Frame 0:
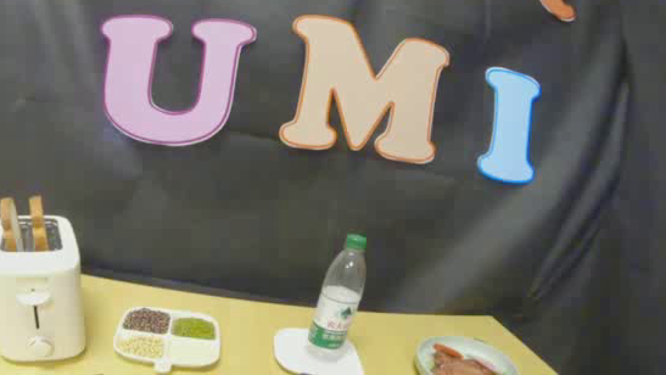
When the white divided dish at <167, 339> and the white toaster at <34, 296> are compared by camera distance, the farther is the white divided dish.
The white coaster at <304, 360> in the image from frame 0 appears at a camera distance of 55.4cm.
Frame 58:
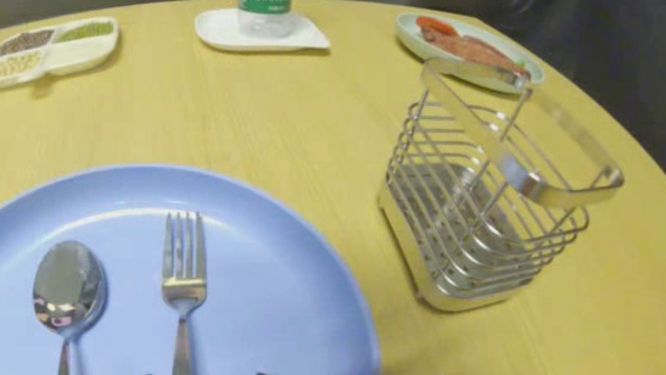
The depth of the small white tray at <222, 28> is 43.9cm.
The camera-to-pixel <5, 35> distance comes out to 39.5cm.
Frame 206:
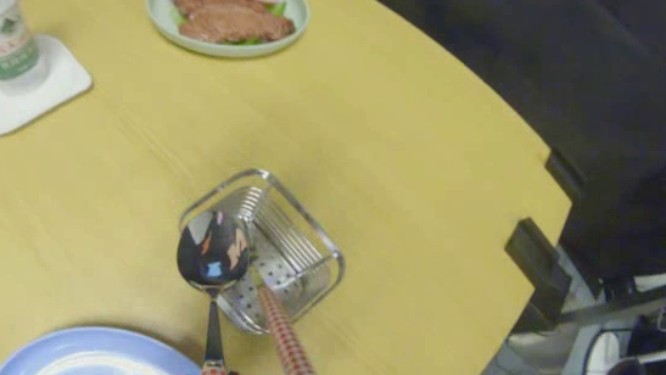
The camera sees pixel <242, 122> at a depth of 40.2cm.
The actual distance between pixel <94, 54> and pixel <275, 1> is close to 25.2cm.
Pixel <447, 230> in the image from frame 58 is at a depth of 18.9cm.
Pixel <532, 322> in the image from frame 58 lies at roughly 20.3cm from the camera.
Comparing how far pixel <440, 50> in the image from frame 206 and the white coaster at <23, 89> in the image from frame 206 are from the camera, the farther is pixel <440, 50> in the image from frame 206.
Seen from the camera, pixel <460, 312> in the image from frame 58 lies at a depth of 20.2cm.
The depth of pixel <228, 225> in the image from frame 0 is 80.2cm.
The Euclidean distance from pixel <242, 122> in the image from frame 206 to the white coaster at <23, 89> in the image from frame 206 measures 24.4cm.
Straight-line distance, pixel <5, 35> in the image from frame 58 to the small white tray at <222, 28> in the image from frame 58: 33.1cm.
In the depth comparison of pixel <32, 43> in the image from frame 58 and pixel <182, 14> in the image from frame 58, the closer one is pixel <32, 43> in the image from frame 58.
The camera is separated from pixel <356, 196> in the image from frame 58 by 25.8cm.
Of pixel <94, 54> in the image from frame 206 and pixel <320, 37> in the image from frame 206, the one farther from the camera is pixel <320, 37> in the image from frame 206.
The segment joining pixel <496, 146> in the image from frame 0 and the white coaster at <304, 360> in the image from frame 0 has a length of 69.4cm.
